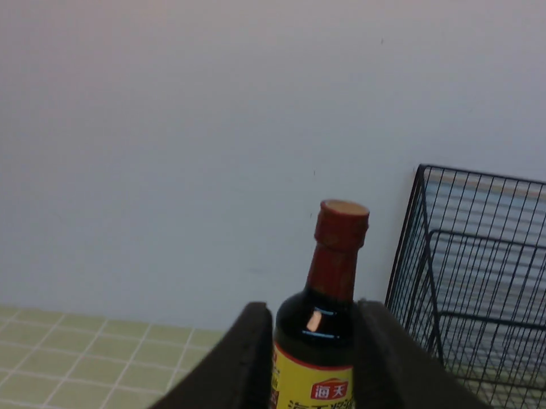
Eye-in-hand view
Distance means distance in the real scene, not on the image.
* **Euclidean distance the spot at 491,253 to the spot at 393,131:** 7 inches
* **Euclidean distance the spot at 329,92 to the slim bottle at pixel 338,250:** 10 inches
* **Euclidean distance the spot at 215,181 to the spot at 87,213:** 6 inches
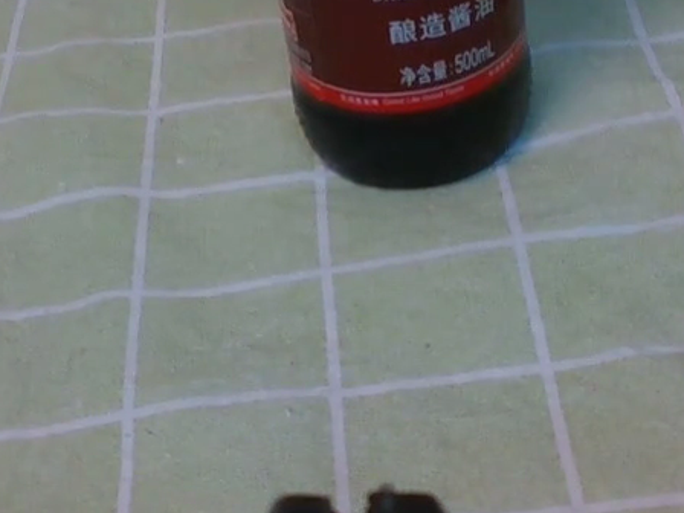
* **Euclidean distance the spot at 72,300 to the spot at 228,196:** 2 inches
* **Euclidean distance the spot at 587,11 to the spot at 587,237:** 4 inches
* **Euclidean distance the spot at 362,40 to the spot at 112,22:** 5 inches
